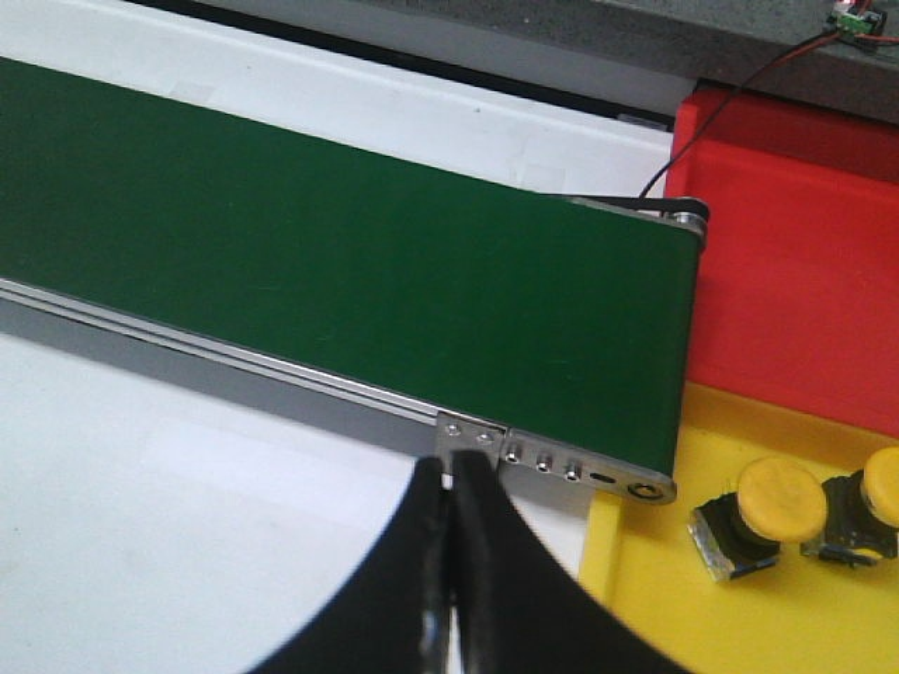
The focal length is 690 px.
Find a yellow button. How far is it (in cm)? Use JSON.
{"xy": [781, 499], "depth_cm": 30.3}
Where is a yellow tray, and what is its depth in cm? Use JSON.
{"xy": [806, 614], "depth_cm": 34.8}
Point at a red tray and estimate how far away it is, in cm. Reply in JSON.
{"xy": [797, 295], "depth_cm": 45.5}
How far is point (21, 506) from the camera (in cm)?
36.0
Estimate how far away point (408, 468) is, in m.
0.382
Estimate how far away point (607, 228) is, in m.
0.389
